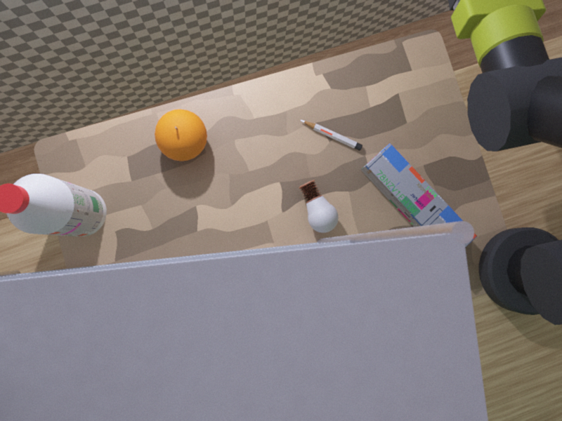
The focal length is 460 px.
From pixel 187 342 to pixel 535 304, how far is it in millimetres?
518

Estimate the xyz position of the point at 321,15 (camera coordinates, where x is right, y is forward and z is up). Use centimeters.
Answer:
(10.5, 121.1, 50.8)

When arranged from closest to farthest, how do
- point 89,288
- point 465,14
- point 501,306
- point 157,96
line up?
point 89,288
point 465,14
point 501,306
point 157,96

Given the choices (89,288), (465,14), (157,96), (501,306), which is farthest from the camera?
(157,96)

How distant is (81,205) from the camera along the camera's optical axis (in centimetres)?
57.0

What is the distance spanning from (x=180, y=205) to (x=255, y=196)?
0.11m

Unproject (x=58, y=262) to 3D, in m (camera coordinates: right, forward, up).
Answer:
(-0.315, 0.657, -0.073)

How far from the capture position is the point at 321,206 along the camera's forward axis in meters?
0.64

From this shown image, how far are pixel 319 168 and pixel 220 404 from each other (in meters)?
0.52

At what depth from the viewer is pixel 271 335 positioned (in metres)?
0.20

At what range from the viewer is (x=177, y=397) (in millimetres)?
194

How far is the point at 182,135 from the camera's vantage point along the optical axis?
61.4 centimetres

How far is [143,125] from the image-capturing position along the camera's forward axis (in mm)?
678

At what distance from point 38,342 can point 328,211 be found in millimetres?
479

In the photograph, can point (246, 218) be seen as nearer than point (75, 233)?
No

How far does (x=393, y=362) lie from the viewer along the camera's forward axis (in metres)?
0.20

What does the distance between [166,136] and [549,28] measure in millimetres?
1441

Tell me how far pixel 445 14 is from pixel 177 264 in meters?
1.56

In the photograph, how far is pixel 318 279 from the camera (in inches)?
7.90

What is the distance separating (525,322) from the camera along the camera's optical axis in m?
0.68

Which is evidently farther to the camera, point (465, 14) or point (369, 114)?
point (369, 114)

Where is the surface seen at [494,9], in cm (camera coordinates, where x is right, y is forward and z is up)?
(26.0, 56.4, 24.5)
